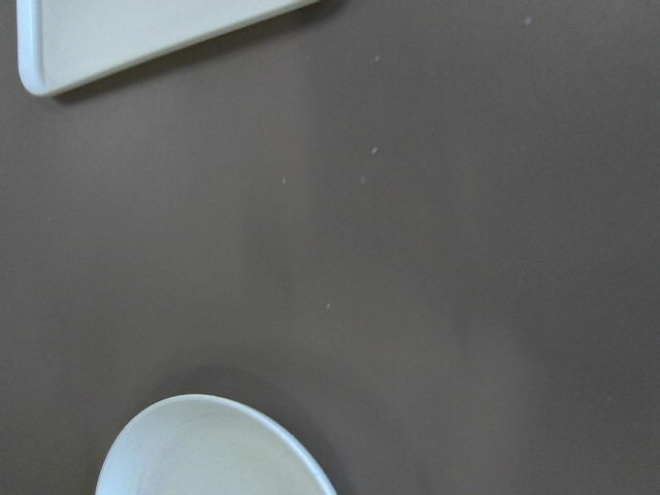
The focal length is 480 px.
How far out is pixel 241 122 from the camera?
0.307 m

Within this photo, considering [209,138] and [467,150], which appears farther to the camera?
[209,138]

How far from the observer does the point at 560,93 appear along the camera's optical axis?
22.8cm

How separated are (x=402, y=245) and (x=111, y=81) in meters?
0.259

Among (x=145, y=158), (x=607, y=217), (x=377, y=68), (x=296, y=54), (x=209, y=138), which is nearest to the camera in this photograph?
(x=607, y=217)

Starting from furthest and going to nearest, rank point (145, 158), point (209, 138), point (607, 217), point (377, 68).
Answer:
point (145, 158), point (209, 138), point (377, 68), point (607, 217)

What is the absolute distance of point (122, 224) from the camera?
0.351 metres

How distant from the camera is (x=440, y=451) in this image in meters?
0.248

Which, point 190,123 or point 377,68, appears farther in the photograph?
point 190,123

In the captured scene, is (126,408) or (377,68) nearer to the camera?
(377,68)

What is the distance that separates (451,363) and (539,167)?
0.353ft

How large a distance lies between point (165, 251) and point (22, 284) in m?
0.163

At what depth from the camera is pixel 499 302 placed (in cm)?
23.8

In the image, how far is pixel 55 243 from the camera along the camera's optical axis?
38.4cm

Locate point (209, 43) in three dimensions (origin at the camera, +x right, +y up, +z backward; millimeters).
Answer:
(-82, 136, -320)

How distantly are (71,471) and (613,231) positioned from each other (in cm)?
40.7

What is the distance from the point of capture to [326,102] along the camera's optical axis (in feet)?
0.924

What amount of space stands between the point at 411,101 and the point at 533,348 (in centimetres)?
14.2

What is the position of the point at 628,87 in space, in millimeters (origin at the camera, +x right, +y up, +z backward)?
(135, 72, -216)

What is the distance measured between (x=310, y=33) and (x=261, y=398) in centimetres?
22.5

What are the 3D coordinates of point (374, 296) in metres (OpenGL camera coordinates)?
(0.024, -0.028, -0.266)

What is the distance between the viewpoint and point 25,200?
401 mm

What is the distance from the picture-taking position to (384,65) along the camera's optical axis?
0.875ft
